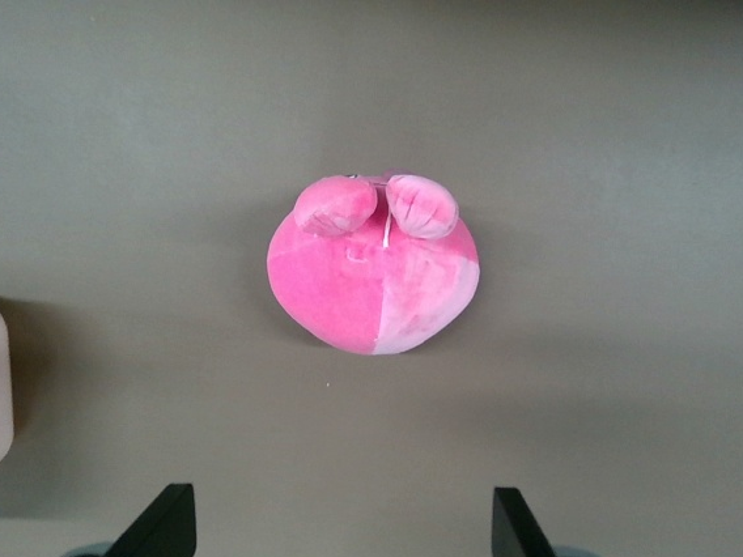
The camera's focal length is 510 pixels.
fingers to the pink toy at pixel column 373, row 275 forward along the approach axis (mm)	226
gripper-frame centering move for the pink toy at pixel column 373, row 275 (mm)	6 right, 65 up
